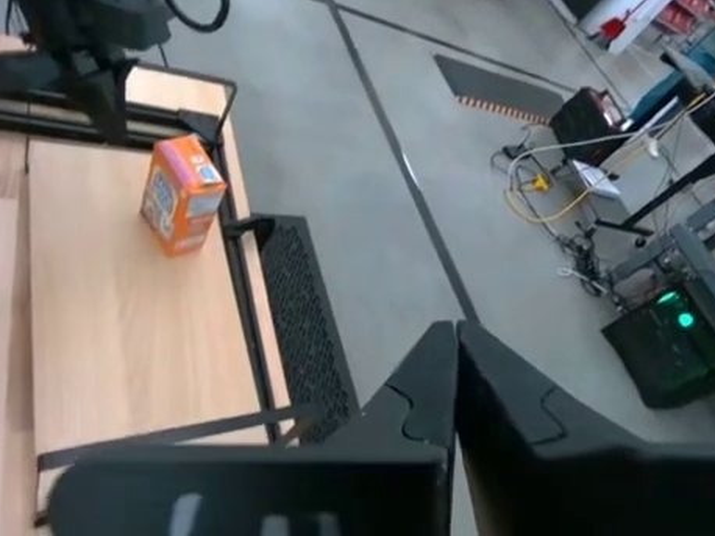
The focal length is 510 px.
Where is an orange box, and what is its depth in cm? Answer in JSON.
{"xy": [186, 186], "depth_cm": 50.9}
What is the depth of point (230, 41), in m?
2.38
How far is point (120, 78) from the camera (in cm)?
45.1
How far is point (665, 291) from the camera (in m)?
2.37
